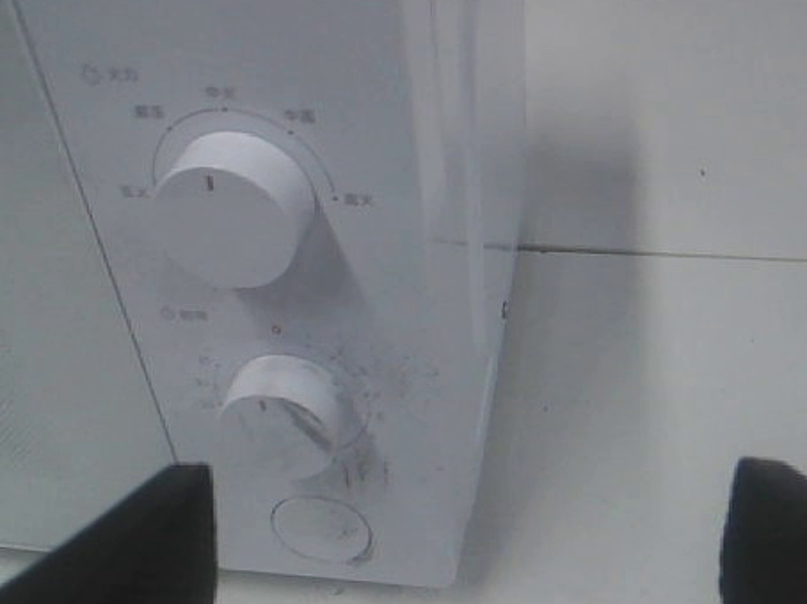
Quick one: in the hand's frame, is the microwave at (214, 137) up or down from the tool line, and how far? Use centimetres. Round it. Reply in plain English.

Viewed through the wrist-mounted camera, the microwave at (214, 137) is displaced vertically from the gripper's boresight by 3 cm up.

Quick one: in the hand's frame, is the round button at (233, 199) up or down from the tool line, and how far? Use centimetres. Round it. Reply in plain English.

Viewed through the wrist-mounted camera, the round button at (233, 199) is displaced vertically from the gripper's boresight by 2 cm up.

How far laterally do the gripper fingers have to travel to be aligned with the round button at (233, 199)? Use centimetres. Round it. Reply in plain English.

The left-right offset of the round button at (233, 199) with respect to the end effector is 5 cm to the left.

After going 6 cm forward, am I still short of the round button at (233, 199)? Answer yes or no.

yes

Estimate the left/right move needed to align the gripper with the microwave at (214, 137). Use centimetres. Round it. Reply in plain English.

The arm's lateral step to align the jaws with the microwave at (214, 137) is 6 cm to the left.

